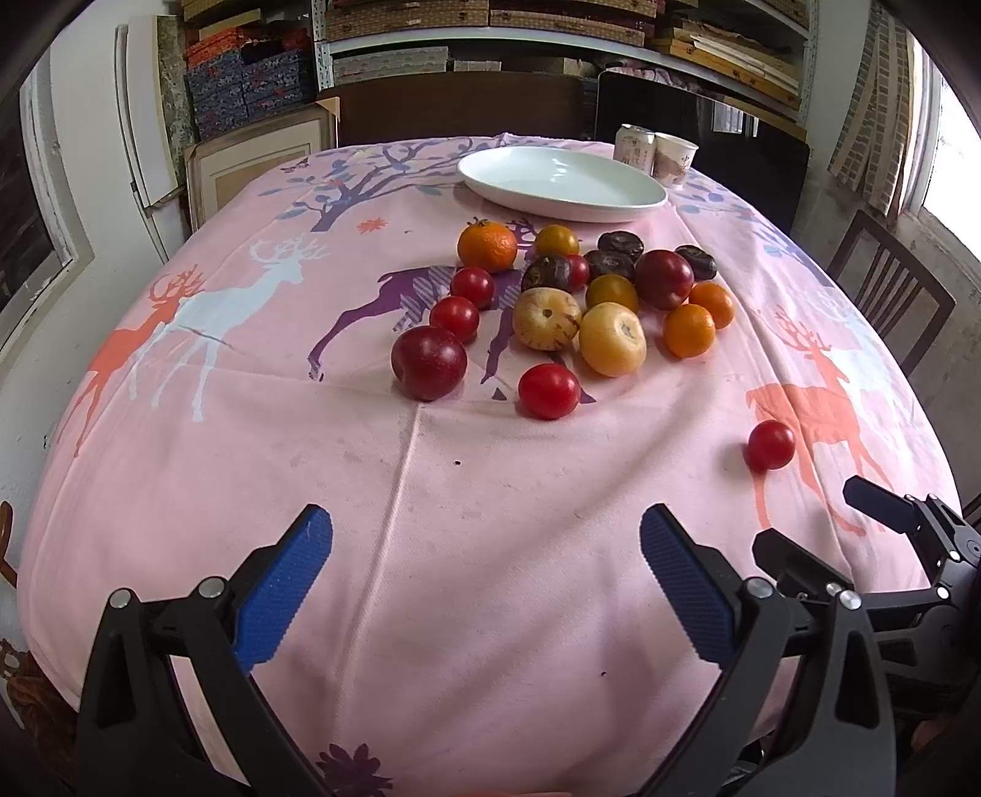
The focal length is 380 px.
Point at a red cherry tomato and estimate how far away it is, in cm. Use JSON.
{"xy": [550, 391], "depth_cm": 18.3}
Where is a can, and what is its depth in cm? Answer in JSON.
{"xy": [635, 144], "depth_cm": 43.2}
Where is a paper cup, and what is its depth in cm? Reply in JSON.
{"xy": [675, 153], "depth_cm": 42.4}
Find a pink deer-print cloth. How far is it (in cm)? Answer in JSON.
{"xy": [485, 634], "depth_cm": 12.3}
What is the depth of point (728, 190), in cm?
49.6
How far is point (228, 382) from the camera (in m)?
0.21
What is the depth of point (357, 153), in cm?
54.1
